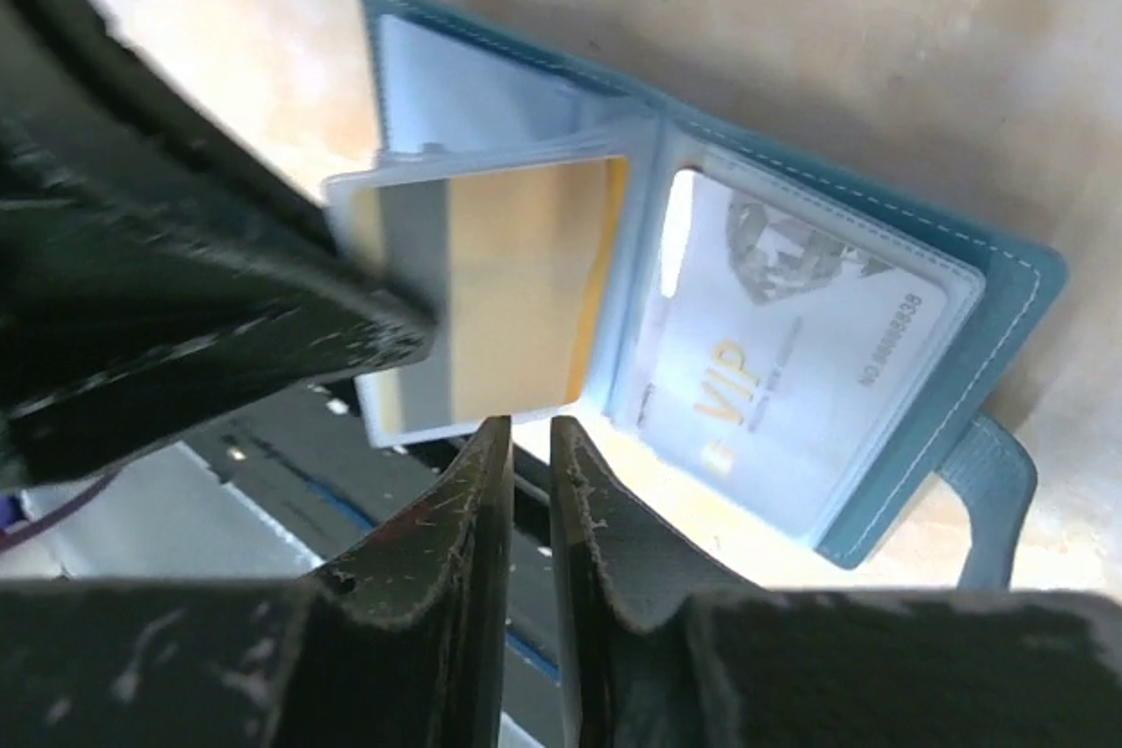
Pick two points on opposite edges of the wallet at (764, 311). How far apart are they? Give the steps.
Actual size ≈ 12.7 cm
Opposite edges: (328, 198), (1000, 373)
Apparent size = √((1000 - 328)² + (373 - 198)²) = 694 px
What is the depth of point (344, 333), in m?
0.149
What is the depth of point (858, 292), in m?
0.145
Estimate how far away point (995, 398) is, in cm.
15.7
